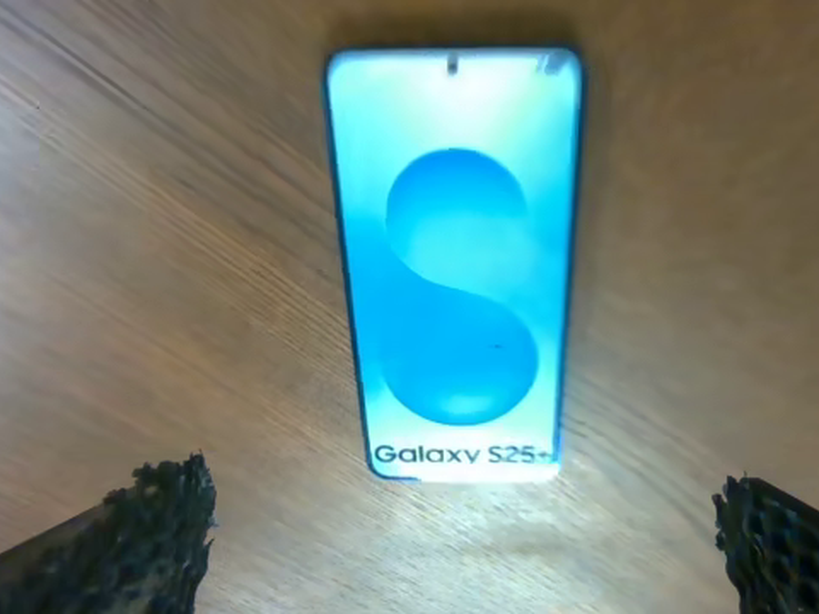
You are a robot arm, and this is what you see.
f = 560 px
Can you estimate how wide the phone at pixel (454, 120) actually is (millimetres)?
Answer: 75mm
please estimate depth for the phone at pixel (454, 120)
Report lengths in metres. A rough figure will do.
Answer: 0.16m
